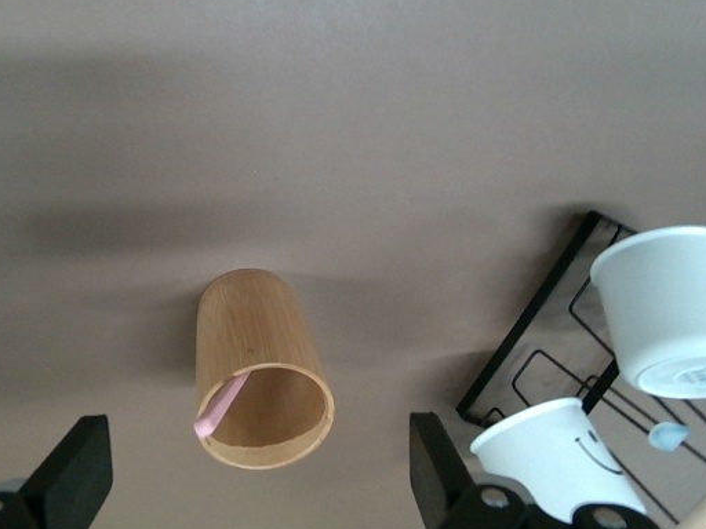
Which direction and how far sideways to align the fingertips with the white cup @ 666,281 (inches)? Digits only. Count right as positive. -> +10
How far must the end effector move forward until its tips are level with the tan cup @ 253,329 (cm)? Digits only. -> 17
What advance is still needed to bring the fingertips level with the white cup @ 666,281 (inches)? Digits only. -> 7
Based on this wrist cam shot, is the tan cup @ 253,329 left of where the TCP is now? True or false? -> True
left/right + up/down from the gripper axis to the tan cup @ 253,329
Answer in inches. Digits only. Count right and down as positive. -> [-1, +1]
